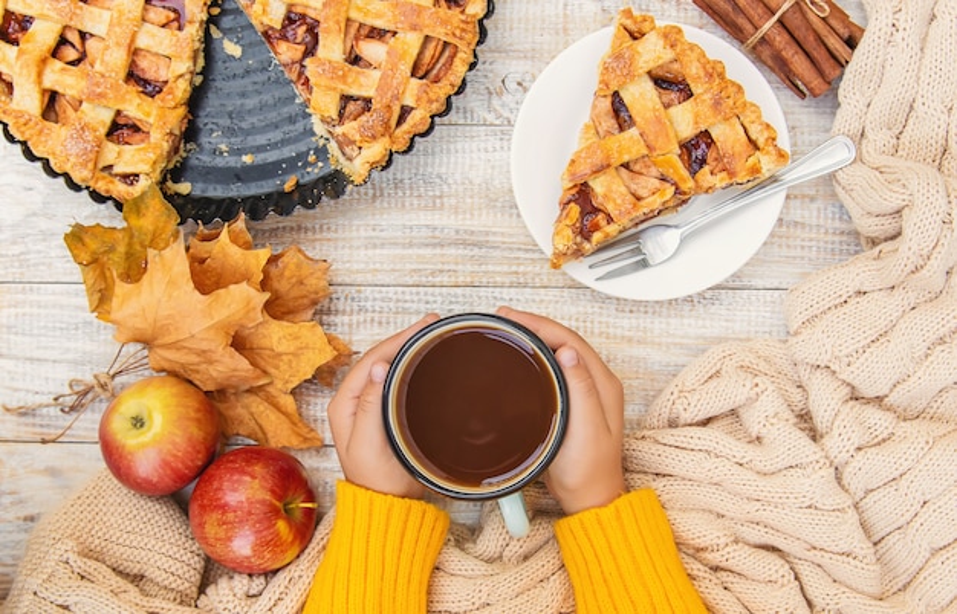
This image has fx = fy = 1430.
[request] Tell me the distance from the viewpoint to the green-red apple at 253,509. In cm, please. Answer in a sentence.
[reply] The green-red apple at 253,509 appears at a camera distance of 80.2 centimetres.
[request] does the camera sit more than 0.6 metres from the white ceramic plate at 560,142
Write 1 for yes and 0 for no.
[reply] 1
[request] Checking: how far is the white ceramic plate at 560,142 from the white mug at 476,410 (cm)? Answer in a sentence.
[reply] The Euclidean distance from the white ceramic plate at 560,142 to the white mug at 476,410 measures 18.3 centimetres.
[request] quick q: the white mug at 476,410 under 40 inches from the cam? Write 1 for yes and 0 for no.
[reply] 1
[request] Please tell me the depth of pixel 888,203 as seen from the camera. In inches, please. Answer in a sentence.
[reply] The camera is separated from pixel 888,203 by 32.5 inches.
